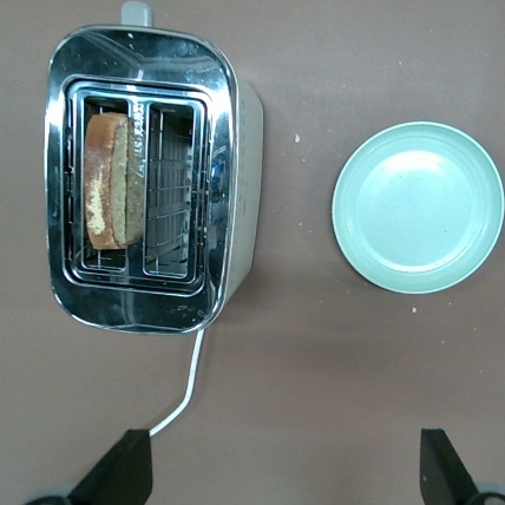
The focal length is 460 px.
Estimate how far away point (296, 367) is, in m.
0.595
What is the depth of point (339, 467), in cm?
62.5
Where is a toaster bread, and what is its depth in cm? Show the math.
Location: (115, 189)
Edge pixels: (113, 113), (113, 248)
Apparent span = 248 - 113 = 135 px
True span: about 9.9 cm
Depth = focal length * true span / apparent span = 460 * 9.9 / 135 = 33.7 cm
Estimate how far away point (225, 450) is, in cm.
62.1
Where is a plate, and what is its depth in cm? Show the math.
Location: (419, 195)
Edge pixels: (356, 269), (479, 146)
Apparent span = sqrt((479 - 356)^2 + (269 - 146)^2) = 174 px
True span: about 19.8 cm
Depth = focal length * true span / apparent span = 460 * 19.8 / 174 = 52.3 cm
